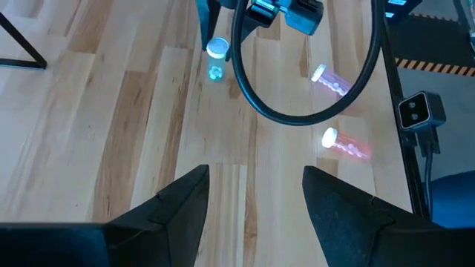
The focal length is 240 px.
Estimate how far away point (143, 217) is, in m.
0.060
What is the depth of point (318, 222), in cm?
9.1
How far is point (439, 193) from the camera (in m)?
0.330
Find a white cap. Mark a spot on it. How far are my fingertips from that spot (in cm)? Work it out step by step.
Where the fingertips would meet: pixel (261, 177), depth ≈ 11.0 cm
White cap: pixel (329, 139), depth ≈ 32.8 cm
Forward = object depth - fingertip depth = 32.8 - 11.0 = 21.8 cm
Right of the fingertips ≈ 11.3 cm
Down from the fingertips ≈ -1.3 cm
Total distance = √(forward² + right² + down²) = √(21.8² + 11.3² + (-1.3)²) = 24.6 cm
